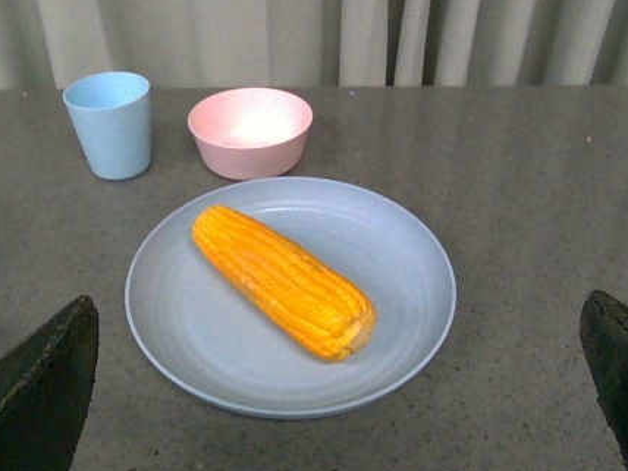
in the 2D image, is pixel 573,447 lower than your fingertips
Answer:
yep
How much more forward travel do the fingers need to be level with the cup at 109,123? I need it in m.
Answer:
0.383 m
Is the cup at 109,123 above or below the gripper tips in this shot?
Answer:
above
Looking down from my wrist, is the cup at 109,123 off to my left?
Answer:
yep
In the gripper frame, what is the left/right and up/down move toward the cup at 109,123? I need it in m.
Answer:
left 0.165 m / down 0.142 m
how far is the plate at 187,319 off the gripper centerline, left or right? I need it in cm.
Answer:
left 7.7 cm
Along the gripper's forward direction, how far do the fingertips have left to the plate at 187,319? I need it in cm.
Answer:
21.5 cm
